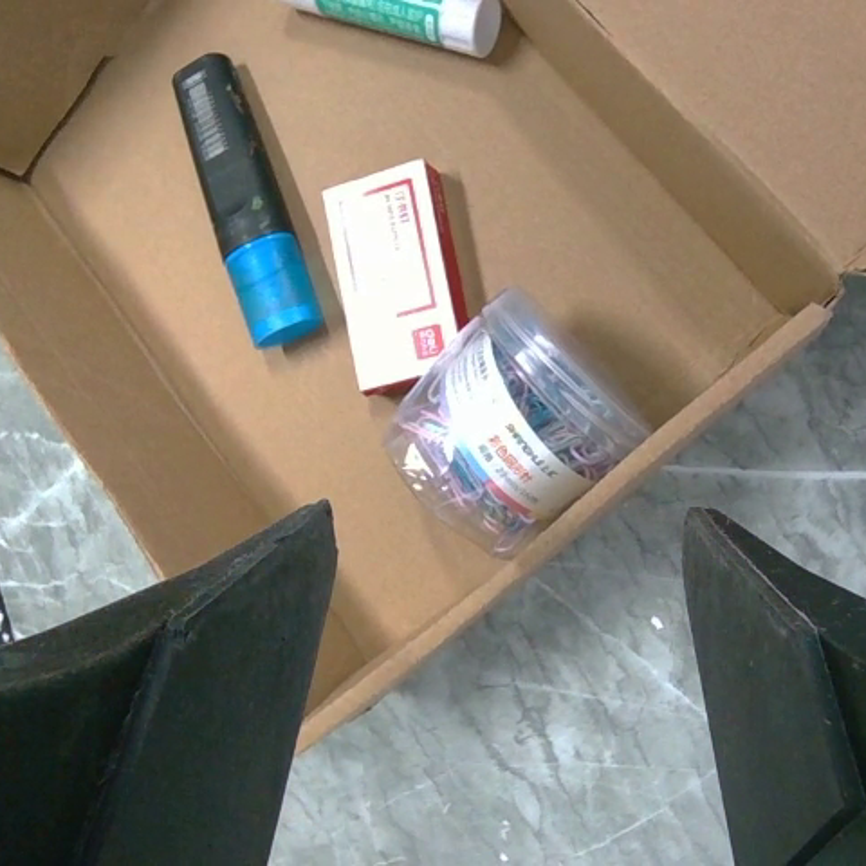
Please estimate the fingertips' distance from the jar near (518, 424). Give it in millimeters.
54 mm

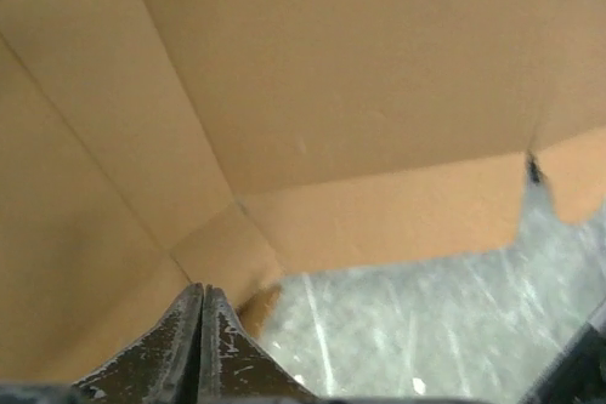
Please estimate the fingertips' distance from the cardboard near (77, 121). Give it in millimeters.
134 mm

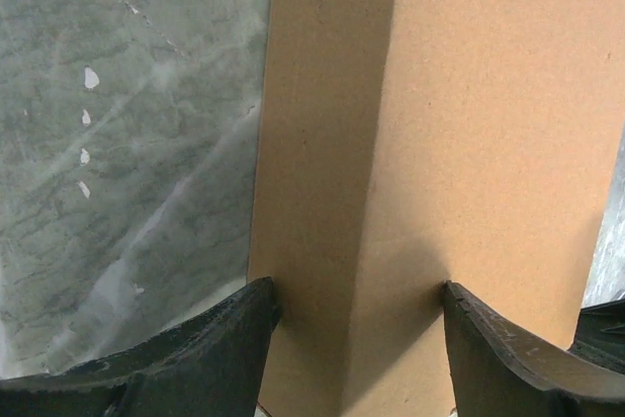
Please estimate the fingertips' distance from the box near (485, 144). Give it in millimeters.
64 mm

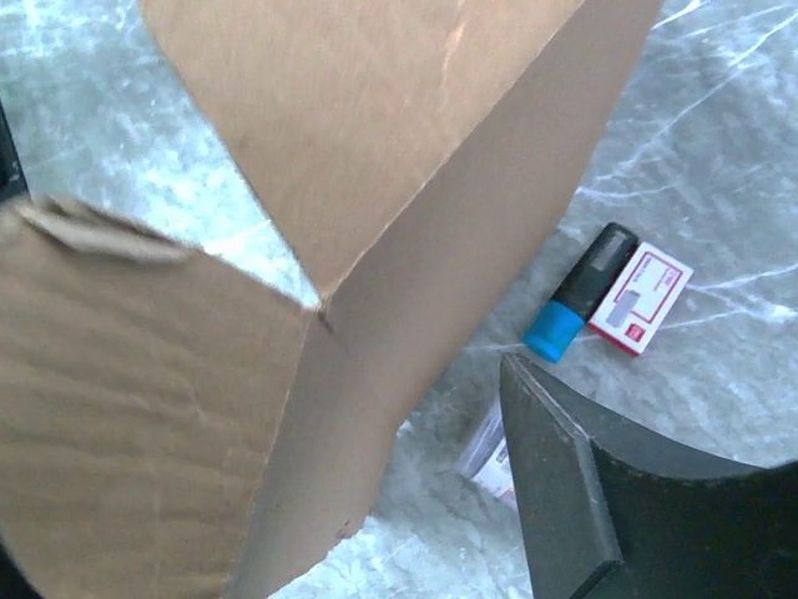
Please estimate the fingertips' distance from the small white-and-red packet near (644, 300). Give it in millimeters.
253 mm

